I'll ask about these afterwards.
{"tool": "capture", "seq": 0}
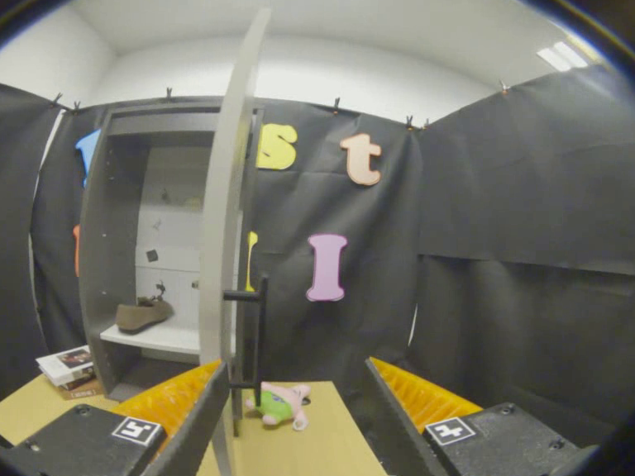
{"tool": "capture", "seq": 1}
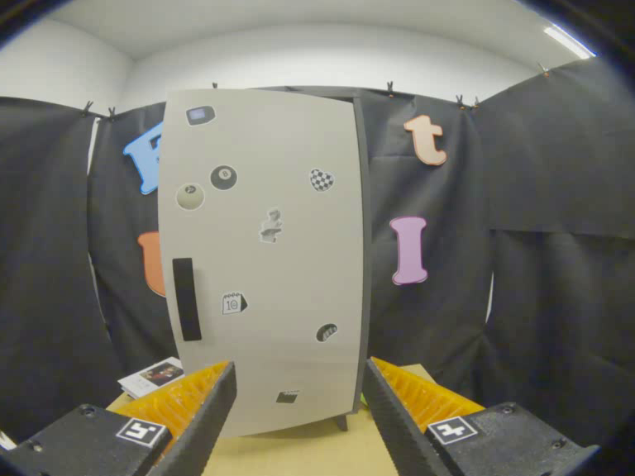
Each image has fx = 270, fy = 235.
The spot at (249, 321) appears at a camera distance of 435 millimetres.
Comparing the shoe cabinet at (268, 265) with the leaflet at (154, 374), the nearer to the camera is the shoe cabinet.
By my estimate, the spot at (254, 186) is 432 millimetres from the camera.
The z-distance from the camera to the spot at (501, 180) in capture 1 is 923 millimetres.
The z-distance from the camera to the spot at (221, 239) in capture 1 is 412 millimetres.
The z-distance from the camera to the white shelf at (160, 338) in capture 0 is 527 millimetres.
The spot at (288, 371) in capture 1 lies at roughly 468 millimetres from the camera.
